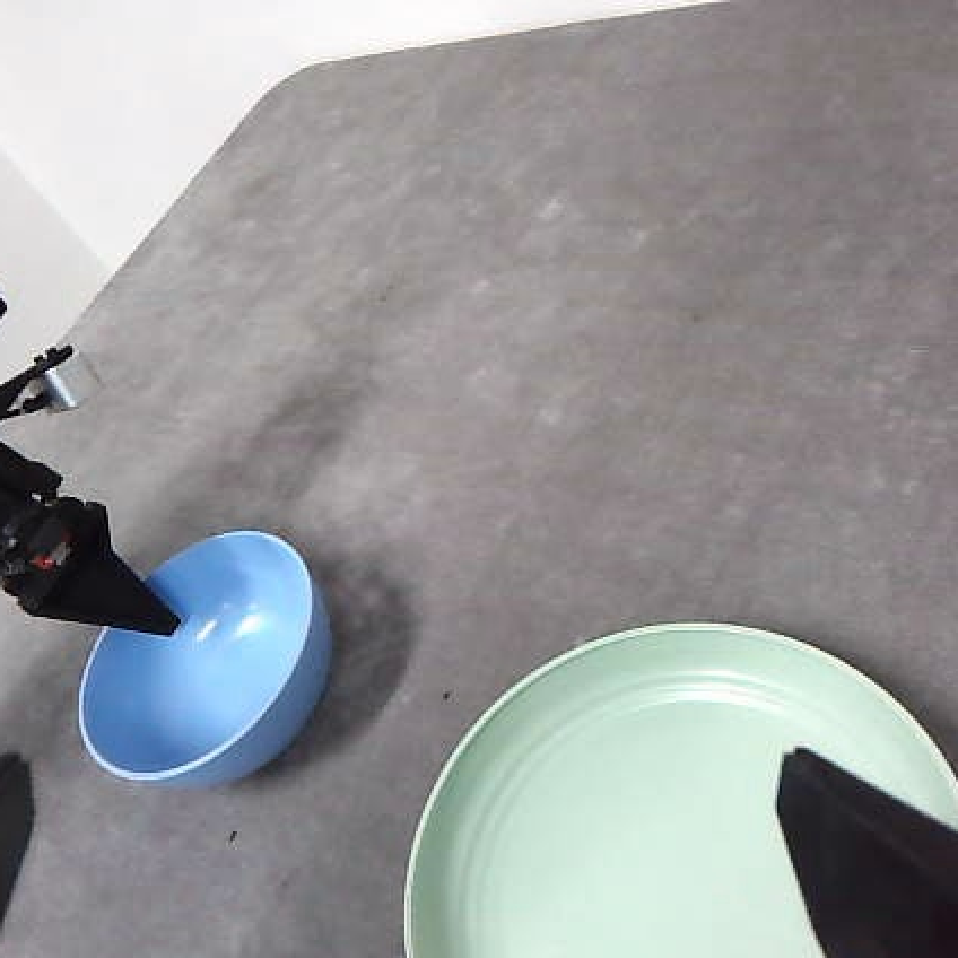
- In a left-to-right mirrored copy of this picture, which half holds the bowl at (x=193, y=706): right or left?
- Right
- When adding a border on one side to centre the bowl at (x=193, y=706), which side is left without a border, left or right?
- Right
